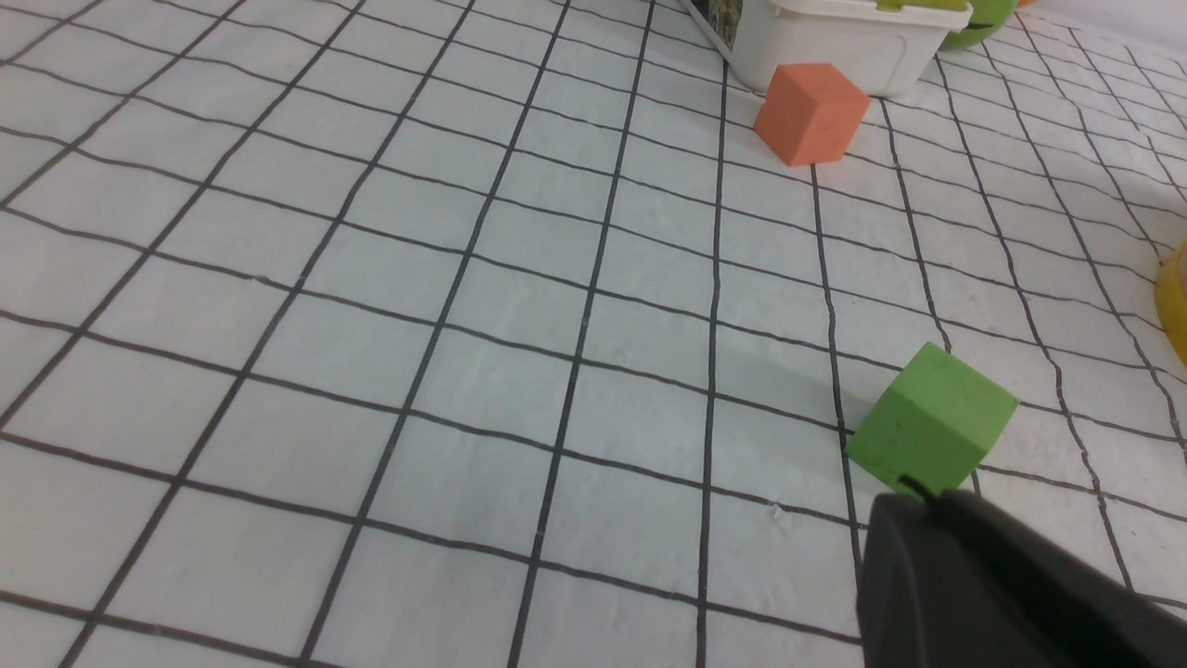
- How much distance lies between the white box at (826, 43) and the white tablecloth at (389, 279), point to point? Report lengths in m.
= 0.268
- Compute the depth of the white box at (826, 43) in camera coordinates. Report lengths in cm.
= 42.6
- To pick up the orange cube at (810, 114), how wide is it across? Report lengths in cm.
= 4.6
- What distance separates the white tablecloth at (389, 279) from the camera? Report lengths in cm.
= 28.4
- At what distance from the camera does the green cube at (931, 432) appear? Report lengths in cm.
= 25.3
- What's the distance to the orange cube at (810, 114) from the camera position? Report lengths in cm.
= 38.1
